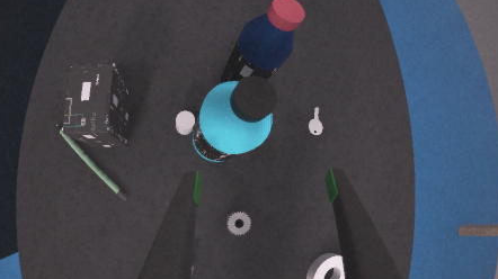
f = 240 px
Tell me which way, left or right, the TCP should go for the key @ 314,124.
Right
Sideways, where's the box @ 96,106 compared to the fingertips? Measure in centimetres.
Left 14.6 cm
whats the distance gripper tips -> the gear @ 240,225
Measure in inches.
7.2 in
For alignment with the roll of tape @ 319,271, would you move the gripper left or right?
Right
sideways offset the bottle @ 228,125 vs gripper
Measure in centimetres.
Left 2.3 cm
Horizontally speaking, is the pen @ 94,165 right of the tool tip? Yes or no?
No
